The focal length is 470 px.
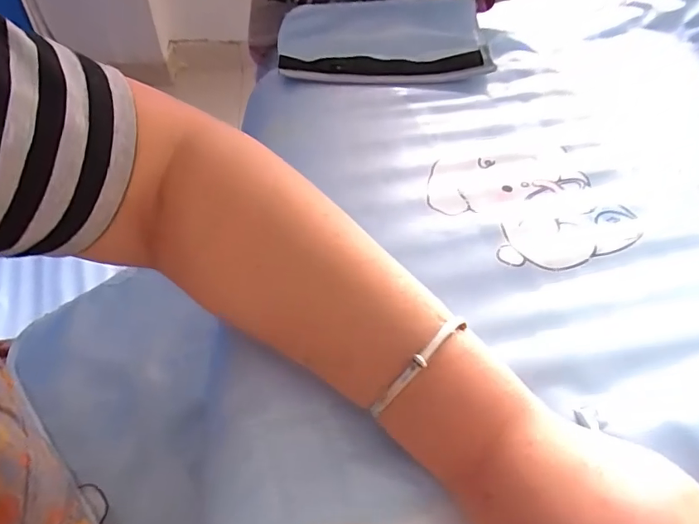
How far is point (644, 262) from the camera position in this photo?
0.316m

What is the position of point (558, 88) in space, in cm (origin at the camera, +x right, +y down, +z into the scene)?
(19.6, -16.3, 45.2)

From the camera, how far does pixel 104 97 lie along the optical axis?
0.211 m

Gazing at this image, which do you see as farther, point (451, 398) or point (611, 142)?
point (611, 142)

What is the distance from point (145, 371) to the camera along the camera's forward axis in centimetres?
38.5

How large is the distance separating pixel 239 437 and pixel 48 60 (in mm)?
193

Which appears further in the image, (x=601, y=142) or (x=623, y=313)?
(x=601, y=142)

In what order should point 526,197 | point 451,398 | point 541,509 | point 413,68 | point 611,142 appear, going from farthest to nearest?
point 413,68 > point 611,142 > point 526,197 > point 451,398 > point 541,509

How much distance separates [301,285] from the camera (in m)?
0.215

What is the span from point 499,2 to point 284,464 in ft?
1.743

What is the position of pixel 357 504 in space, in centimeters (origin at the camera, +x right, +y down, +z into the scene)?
(0.4, 11.3, 21.5)

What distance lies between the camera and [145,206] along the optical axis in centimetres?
22.2

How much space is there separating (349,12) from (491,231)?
0.326 metres

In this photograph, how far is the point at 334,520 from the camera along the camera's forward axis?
210mm

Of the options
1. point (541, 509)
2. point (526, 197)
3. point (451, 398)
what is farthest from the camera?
point (526, 197)

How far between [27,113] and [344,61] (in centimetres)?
33.1

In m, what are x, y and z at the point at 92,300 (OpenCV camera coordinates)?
(-0.250, 0.038, 0.447)

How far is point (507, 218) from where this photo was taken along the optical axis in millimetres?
344

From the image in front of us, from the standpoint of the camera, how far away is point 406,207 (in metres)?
0.348

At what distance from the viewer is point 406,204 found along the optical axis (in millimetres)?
351

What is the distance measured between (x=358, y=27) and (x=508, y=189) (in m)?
0.266

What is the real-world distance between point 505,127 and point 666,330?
0.214m

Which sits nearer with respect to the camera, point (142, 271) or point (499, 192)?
point (499, 192)
